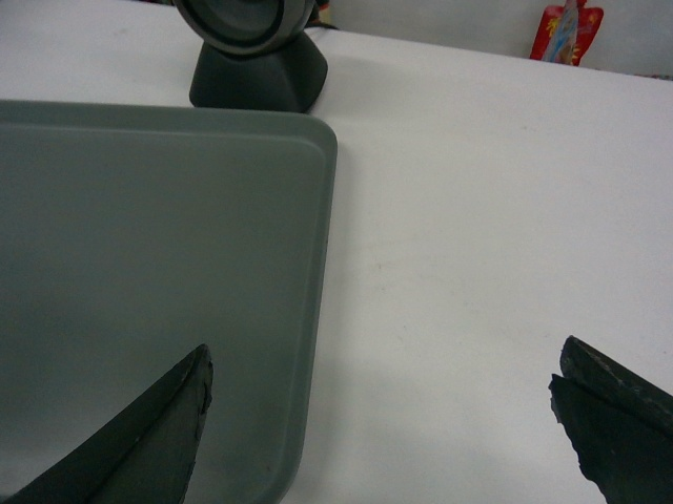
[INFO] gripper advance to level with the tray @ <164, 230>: 148 mm
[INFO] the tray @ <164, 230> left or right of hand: left
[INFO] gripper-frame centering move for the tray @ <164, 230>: left 119 mm and down 40 mm
